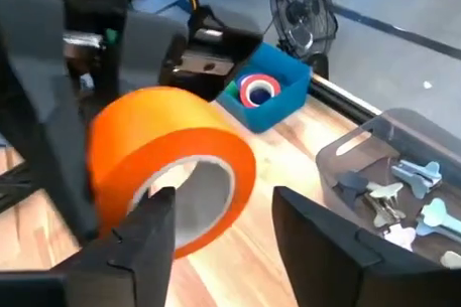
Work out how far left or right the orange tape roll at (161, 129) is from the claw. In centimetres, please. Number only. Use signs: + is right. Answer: -2.0
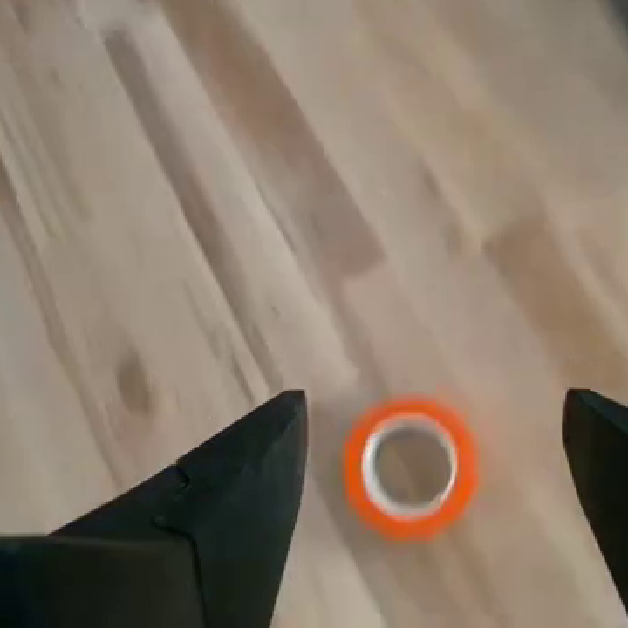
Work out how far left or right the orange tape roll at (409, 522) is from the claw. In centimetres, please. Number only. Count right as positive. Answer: -0.3
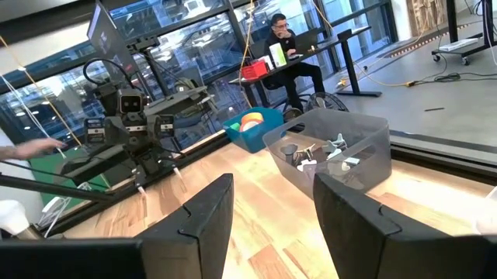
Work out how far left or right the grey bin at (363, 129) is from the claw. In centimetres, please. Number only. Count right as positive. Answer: +17.6
